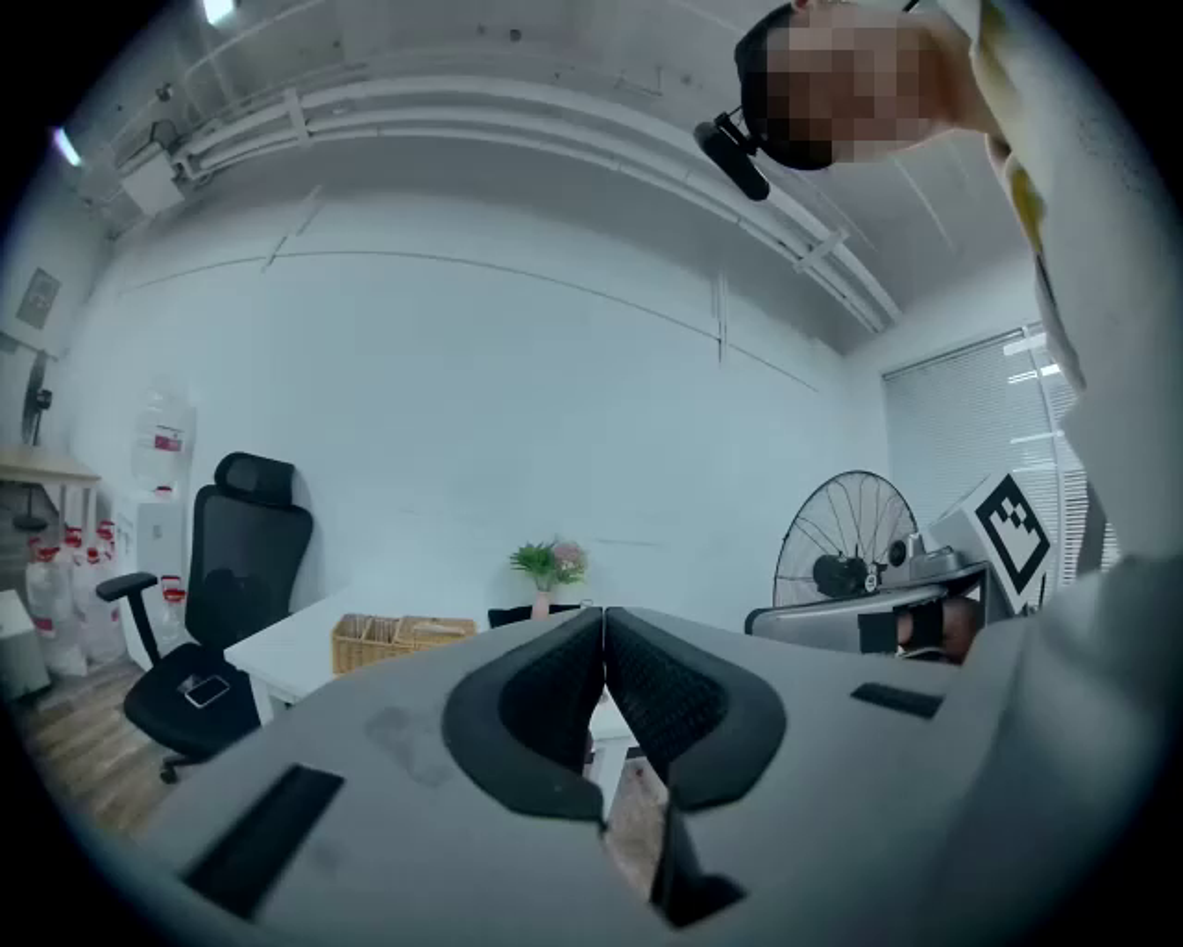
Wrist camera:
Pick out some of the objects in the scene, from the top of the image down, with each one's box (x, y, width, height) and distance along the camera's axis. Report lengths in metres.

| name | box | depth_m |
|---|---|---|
| potted plant | [510, 540, 76, 80] | 0.856 |
| black office chair | [488, 605, 92, 24] | 0.829 |
| wicker basket | [333, 614, 144, 61] | 0.395 |

